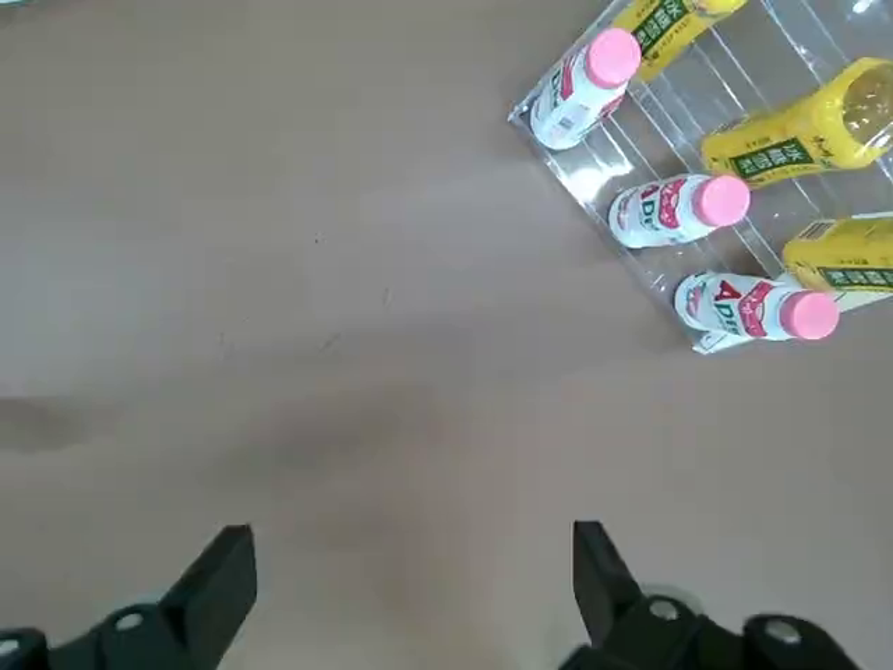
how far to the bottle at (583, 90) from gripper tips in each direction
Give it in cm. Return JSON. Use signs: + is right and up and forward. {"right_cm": 11.6, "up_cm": 21.9, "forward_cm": 30.2}
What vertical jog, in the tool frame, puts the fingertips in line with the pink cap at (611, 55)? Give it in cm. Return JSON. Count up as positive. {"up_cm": 23.5}
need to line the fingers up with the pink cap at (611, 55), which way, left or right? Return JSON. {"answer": "right"}
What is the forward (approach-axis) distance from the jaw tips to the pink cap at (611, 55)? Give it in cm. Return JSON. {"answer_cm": 27.2}
